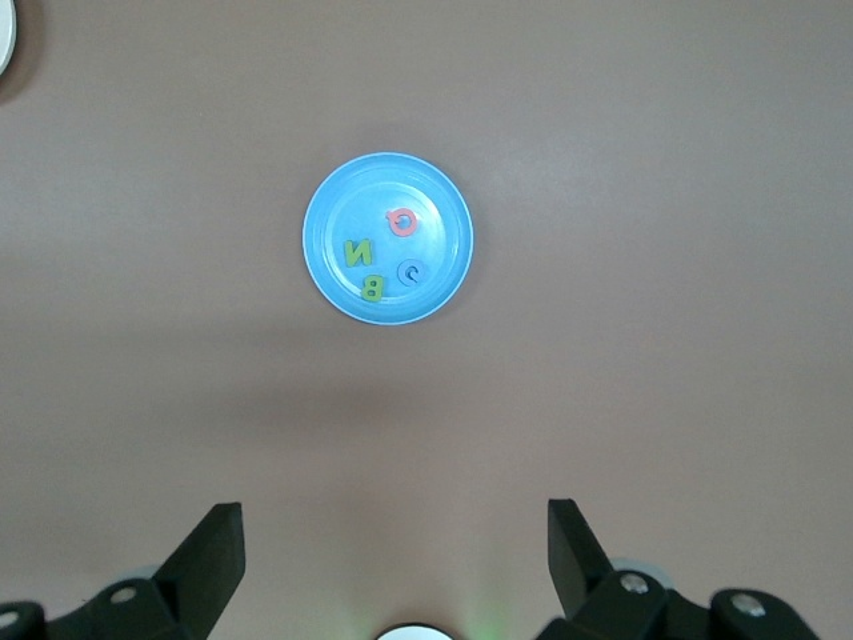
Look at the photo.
Width of the blue plate please. (Unit: mm) Return JSON.
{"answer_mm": 198}
i need the depth for the blue plate
(Unit: mm) Return JSON.
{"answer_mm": 613}
